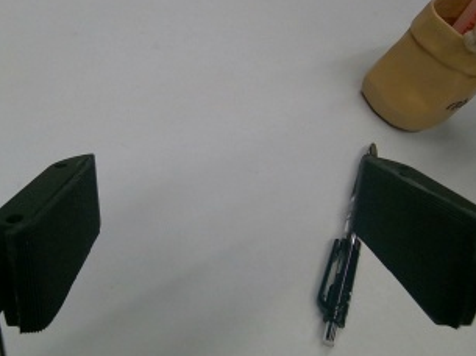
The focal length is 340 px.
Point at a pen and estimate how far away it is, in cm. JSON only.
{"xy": [342, 284], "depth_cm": 18.1}
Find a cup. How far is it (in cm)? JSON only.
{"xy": [433, 74], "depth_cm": 23.4}
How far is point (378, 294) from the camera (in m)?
0.191
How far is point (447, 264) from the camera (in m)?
0.074
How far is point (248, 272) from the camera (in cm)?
18.3
